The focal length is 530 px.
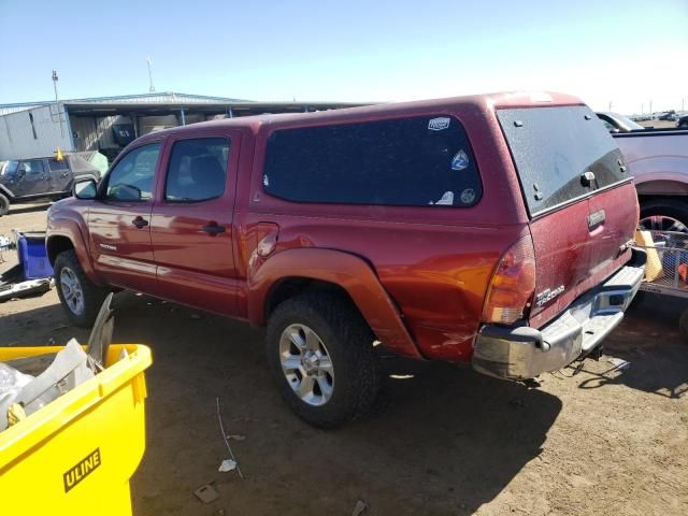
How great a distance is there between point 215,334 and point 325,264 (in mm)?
2501

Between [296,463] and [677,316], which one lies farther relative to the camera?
[677,316]

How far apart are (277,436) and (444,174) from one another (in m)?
1.89

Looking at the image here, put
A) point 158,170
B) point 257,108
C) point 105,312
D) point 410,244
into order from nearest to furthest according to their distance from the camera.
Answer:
point 105,312 < point 410,244 < point 158,170 < point 257,108

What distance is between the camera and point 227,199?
3627mm

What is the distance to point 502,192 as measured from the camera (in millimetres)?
2441

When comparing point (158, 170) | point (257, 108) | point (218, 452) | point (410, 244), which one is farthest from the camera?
point (257, 108)

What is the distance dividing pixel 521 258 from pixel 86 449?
6.26 feet

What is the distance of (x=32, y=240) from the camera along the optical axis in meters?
7.05

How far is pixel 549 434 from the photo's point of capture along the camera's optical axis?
10.4ft

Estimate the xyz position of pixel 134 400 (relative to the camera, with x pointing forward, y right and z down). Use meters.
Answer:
(2.14, -0.84, 0.57)

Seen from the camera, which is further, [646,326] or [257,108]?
[257,108]

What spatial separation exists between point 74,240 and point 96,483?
3806 millimetres

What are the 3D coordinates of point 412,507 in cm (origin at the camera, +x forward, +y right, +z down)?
(262, 34, 124)

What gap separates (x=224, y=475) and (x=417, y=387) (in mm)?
1503

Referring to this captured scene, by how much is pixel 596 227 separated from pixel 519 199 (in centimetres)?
91

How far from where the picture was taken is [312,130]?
328 cm

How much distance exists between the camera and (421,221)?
2.65 m

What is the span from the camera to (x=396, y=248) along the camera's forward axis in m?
2.71

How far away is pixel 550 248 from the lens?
2588 millimetres

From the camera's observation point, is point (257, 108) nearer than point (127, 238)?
No

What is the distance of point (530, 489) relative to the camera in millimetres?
2705

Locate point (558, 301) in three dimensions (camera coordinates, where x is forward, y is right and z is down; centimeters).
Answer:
(282, 114, 23)
